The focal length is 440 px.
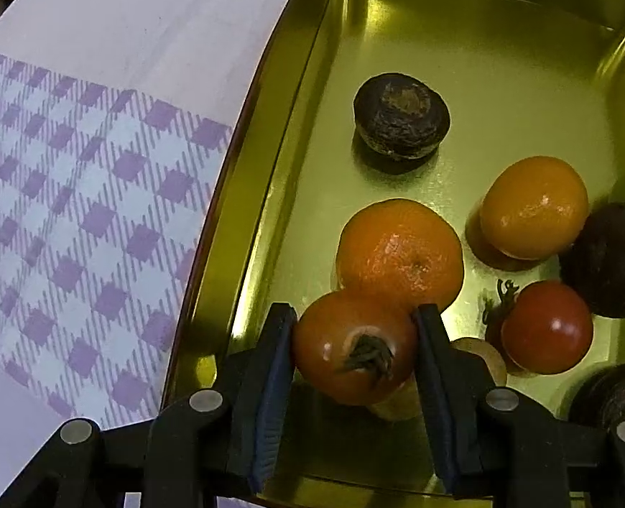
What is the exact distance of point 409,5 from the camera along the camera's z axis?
7.49 inches

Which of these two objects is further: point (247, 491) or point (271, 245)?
point (271, 245)

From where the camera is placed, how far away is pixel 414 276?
12.3 centimetres

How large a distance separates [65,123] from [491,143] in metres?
0.198

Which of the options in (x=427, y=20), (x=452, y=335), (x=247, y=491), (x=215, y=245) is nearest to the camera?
(x=247, y=491)

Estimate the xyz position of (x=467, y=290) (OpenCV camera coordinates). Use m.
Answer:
(0.055, 0.014, 0.151)

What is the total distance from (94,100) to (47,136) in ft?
0.101

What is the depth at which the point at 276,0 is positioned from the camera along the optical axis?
0.656 ft

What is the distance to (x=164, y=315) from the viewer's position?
157 mm

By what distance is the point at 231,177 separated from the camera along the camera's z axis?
0.399 ft

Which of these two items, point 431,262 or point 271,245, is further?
point 271,245

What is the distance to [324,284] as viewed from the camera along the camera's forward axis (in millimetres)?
156

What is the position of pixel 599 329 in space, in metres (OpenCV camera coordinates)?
(0.107, 0.032, 0.142)

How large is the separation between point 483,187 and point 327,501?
0.424ft

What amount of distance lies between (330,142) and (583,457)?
14.2 cm

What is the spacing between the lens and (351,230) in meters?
0.132

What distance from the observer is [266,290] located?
15.7cm

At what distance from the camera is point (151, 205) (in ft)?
0.557

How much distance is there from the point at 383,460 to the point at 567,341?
71 millimetres

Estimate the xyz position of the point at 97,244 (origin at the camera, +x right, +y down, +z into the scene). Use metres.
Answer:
(-0.089, -0.002, 0.168)

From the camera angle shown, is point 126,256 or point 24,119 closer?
point 126,256

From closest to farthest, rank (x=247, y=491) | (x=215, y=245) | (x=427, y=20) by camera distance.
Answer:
(x=247, y=491)
(x=215, y=245)
(x=427, y=20)

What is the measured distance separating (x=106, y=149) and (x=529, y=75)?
0.197 m
